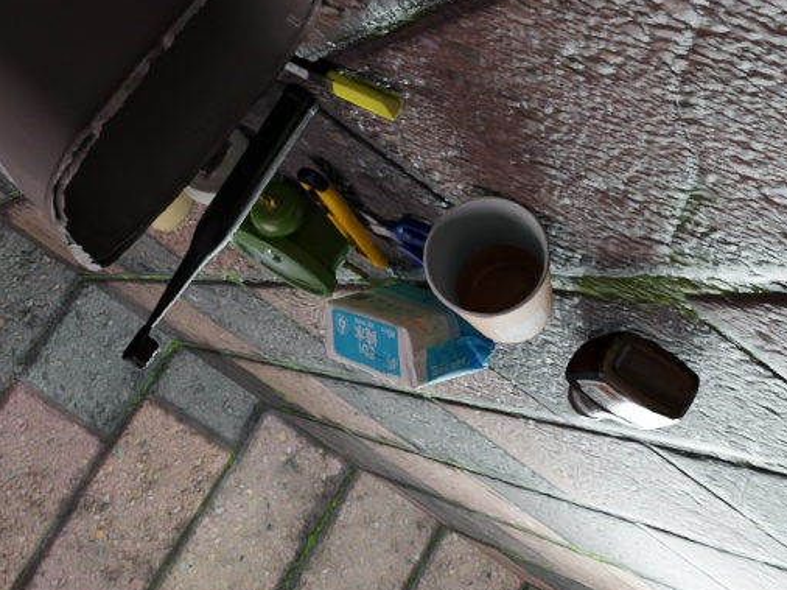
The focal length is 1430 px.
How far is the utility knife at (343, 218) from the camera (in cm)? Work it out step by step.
Opposite edges: (304, 167), (387, 269)
Actual size across the view ≈ 10.3 cm
Apparent size = √((387 − 304)² + (269 − 167)²) = 132 px
Depth = focal length × actual size / apparent size = 1430 × 10.3 / 132 = 111.6 cm
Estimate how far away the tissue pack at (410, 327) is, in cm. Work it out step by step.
Opposite edges: (327, 303), (488, 365)
Actual size across the view ≈ 14.7 cm
Apparent size = √((488 − 327)² + (365 − 303)²) = 173 px
Depth = focal length × actual size / apparent size = 1430 × 14.7 / 173 = 121.5 cm
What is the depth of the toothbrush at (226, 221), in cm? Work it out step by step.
Opposite edges: (305, 89), (130, 363)
Actual size across the view ≈ 21.2 cm
Apparent size = √((305 − 130)² + (363 − 89)²) = 325 px
Depth = focal length × actual size / apparent size = 1430 × 21.2 / 325 = 93.3 cm
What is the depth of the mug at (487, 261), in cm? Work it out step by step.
Opposite edges: (499, 197), (499, 344)
Actual size across the view ≈ 9.7 cm
Apparent size = 344 − 197 = 147 px
Depth = focal length × actual size / apparent size = 1430 × 9.7 / 147 = 94.4 cm
